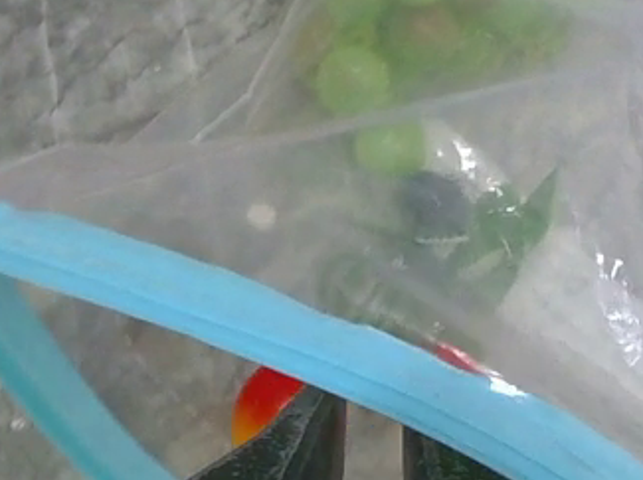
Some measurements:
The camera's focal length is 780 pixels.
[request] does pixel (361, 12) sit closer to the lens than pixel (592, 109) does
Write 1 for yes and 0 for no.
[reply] 1
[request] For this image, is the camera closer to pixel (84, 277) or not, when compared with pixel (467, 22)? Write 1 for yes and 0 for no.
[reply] 1
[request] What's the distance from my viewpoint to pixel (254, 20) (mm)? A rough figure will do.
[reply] 221
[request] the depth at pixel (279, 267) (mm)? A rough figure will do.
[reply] 200
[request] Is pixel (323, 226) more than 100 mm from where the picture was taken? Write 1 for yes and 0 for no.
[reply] 1
